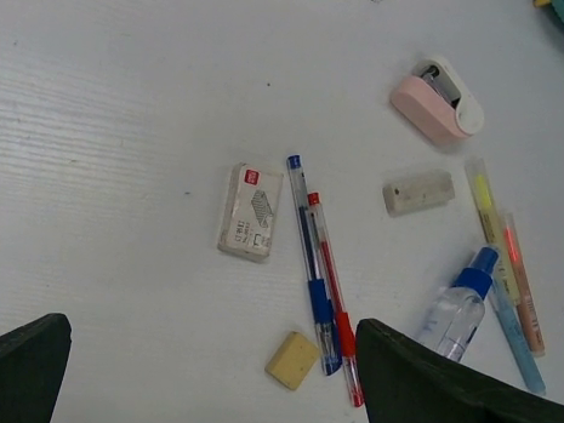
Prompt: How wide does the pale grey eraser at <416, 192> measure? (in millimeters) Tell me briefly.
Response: Around 27 millimeters, I'd say.

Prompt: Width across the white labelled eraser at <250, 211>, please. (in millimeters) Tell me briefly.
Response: Somewhere near 31 millimeters.

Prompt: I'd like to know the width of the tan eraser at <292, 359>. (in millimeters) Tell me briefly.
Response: About 25 millimeters.

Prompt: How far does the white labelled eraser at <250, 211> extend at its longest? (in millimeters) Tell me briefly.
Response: Maybe 55 millimeters.

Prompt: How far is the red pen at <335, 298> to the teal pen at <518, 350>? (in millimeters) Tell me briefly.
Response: The distance is about 171 millimeters.

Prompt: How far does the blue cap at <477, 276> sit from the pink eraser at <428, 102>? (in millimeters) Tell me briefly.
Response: It's about 129 millimeters.

